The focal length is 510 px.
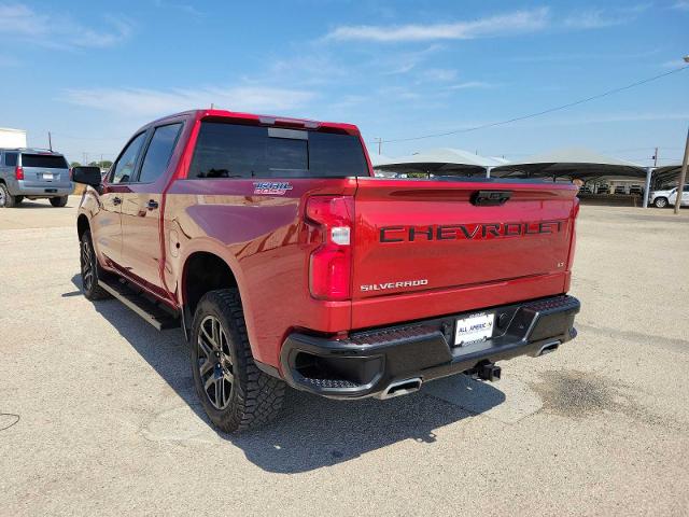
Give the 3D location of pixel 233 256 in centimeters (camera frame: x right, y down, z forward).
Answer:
(-60, -1, 274)

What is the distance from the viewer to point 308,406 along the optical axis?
134 inches

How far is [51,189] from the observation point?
687 inches

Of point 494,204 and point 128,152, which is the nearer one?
point 494,204

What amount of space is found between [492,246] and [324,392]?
4.03ft

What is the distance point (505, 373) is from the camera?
4.11 m

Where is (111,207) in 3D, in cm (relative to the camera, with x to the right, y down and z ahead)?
(-219, -48, 476)

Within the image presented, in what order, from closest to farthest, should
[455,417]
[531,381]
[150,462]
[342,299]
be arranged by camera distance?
[342,299], [150,462], [455,417], [531,381]

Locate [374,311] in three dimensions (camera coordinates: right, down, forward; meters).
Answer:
(0.14, 0.25, 2.33)

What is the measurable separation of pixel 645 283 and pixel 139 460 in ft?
25.0

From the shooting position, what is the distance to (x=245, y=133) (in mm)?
3814

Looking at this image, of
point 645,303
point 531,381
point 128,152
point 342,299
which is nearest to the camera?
point 342,299

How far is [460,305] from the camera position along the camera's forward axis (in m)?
2.69

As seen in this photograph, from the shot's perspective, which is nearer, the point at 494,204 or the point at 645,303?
the point at 494,204

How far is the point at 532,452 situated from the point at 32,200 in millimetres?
24182

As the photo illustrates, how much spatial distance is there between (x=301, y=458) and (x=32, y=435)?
5.20 ft

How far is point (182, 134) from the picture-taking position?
12.0ft

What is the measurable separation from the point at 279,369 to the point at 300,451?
0.68 metres

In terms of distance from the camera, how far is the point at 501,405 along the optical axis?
3.52 meters

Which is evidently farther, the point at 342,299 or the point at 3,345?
the point at 3,345

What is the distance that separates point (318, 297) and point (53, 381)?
8.49ft

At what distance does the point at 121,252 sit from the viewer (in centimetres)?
461

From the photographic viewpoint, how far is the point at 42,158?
17.1m
